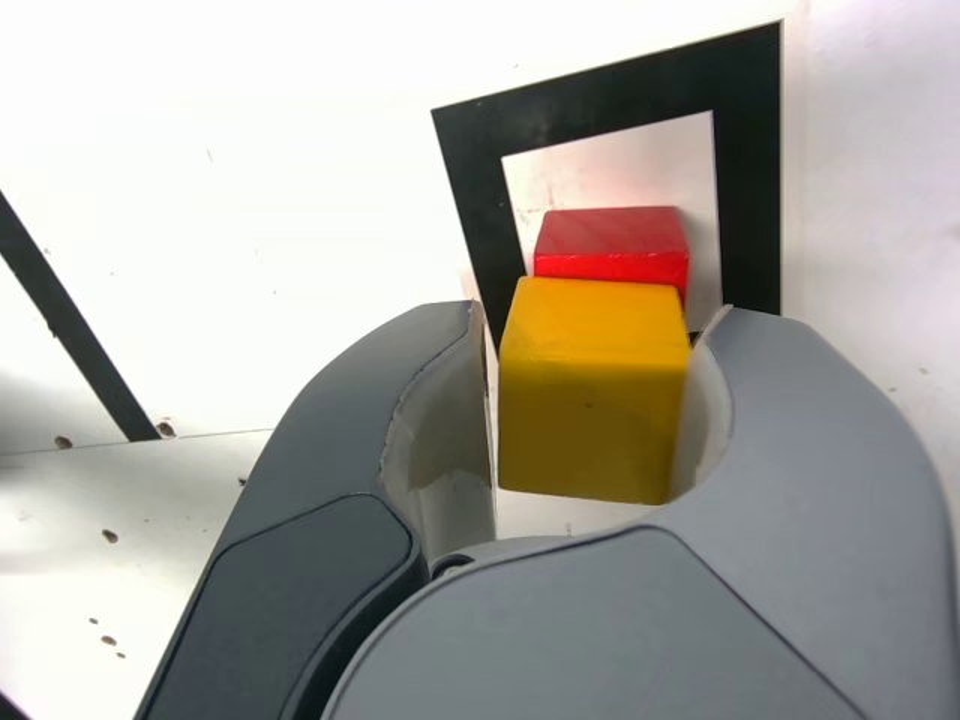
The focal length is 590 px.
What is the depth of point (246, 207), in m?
0.205
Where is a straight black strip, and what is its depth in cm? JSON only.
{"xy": [21, 254], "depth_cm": 23.3}
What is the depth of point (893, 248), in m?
0.174
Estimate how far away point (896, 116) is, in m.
0.157
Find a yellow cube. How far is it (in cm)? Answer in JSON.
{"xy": [594, 353], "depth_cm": 11.8}
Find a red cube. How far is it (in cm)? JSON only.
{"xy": [605, 243], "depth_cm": 15.6}
